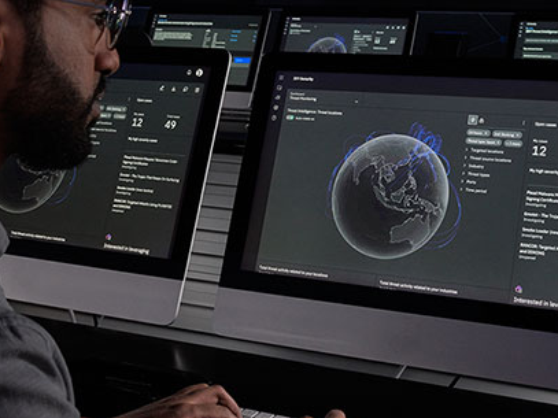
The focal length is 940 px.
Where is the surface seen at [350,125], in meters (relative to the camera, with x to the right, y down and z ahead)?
(0.10, -0.11, 1.28)

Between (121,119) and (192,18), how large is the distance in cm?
359

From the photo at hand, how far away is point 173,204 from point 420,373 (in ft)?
1.43

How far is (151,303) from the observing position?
1.38 meters

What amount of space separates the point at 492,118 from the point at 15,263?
78 centimetres

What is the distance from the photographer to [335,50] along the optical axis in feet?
14.7

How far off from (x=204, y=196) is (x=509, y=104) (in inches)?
24.0

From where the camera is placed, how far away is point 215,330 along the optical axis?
1310 millimetres

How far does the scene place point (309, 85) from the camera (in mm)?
1316

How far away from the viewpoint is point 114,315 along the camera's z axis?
1413mm

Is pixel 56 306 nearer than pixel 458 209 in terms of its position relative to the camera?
No

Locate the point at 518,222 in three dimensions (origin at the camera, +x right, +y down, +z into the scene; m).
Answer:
(0.30, 0.02, 1.15)

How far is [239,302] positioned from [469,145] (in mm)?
378

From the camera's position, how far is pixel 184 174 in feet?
4.62

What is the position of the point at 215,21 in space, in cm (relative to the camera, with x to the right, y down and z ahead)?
(-33, -97, 487)

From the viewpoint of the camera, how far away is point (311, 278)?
1255 mm

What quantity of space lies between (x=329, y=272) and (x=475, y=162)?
24 cm

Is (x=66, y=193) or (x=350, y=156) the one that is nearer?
(x=350, y=156)

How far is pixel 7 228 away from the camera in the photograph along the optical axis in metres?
1.53

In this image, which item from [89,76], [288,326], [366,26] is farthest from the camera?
[366,26]

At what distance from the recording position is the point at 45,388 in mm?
719

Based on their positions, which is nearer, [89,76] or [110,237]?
[89,76]

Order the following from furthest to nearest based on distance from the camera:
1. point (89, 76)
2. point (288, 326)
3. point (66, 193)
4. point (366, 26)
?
point (366, 26), point (66, 193), point (288, 326), point (89, 76)
